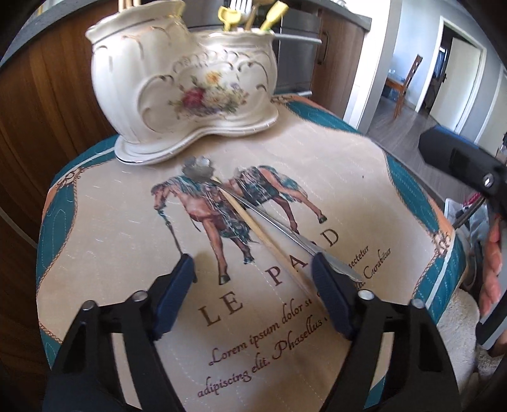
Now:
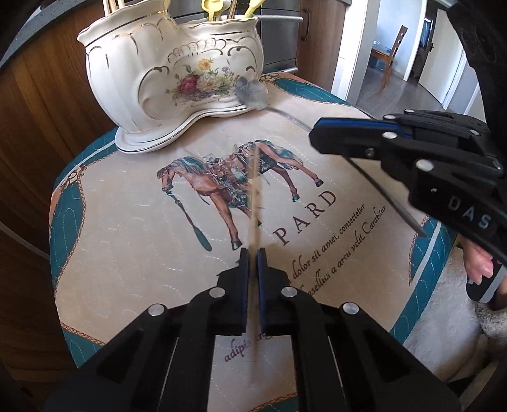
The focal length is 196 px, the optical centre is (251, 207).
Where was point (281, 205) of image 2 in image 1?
[279, 241]
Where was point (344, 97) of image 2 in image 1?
[356, 126]
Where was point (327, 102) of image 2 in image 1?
[339, 130]
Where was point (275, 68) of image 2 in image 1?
[289, 90]
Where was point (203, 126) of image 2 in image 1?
[206, 144]
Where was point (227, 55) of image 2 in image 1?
[237, 70]
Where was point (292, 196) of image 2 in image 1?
[291, 231]
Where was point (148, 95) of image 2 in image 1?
[149, 105]
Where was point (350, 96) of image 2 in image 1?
[362, 125]
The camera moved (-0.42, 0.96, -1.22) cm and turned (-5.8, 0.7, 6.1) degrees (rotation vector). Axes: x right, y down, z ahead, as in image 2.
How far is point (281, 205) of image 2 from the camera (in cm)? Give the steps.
Match in image 1: (279, 241)
Lens distortion: small
Without the rotation = (279, 241) rotated by (5.8, -0.7, -6.1) degrees = (279, 218)
Disparity in y = 218 − 205 = 13 px
Pixels from centre = 218 − 207 = 11 px
Depth = (focal length × move down − pixels from centre × move ahead) ÷ disparity = (196 × 0.96 − 11 × (-1.22)) ÷ 13 = (188.16 − (-13.42)) ÷ 13 = 201.58 ÷ 13 = 15.5 cm
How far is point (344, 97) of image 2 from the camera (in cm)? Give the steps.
Match in image 1: (356, 126)
Lens distortion: too large to triangulate
Depth by eye ≈ 92.8 cm
